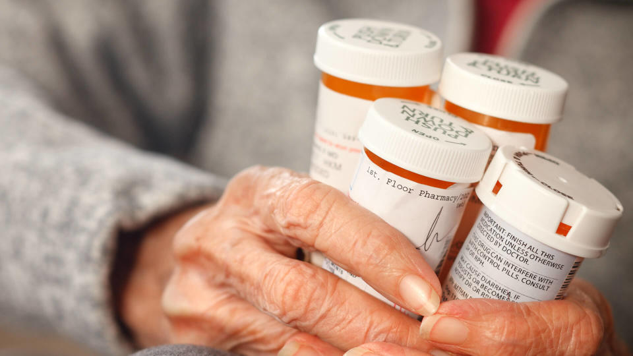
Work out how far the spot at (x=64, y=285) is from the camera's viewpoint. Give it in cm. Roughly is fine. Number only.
26
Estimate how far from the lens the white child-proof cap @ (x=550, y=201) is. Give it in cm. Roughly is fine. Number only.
17
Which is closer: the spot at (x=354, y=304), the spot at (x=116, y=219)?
spot at (x=354, y=304)
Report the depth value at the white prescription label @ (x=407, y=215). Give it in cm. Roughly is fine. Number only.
18
